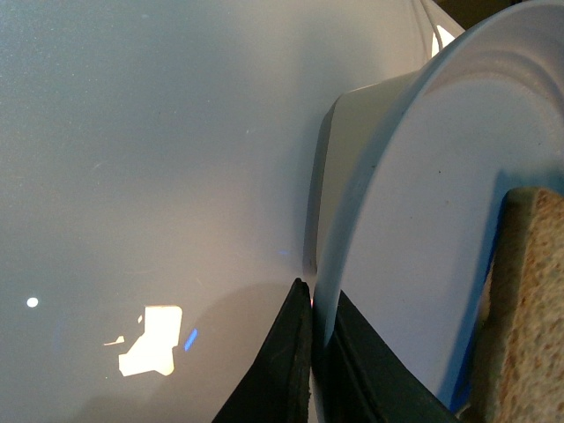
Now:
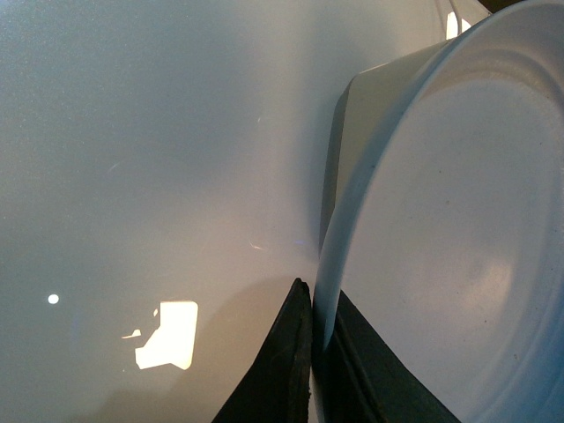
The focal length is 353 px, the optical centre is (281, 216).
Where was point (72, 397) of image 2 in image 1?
[53, 404]
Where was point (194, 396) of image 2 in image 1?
[176, 402]
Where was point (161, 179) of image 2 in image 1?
[150, 186]
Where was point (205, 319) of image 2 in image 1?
[189, 326]
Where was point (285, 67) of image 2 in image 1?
[274, 81]
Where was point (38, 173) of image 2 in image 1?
[27, 177]
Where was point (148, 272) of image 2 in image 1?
[134, 279]
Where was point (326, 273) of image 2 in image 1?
on the gripper
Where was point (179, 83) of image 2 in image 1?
[170, 93]
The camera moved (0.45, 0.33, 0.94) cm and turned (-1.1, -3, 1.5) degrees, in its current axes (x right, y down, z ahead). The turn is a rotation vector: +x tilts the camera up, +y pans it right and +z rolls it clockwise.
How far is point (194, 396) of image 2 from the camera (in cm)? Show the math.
In image 1: (176, 402)
Lens distortion: small
Without the rotation = (176, 402) rotated by (1.1, 3, -1.5) degrees = (201, 393)
Disparity in x = 201 − 194 = 7 px, too small to triangulate
Depth by eye ≈ 33.2 cm
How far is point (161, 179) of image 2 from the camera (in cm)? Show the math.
In image 1: (150, 186)
Lens distortion: small
Without the rotation = (150, 186) rotated by (1.1, 3, -1.5) degrees = (170, 183)
Disparity in x = 170 − 161 = 9 px, too small to triangulate
Depth by eye ≈ 31.3 cm
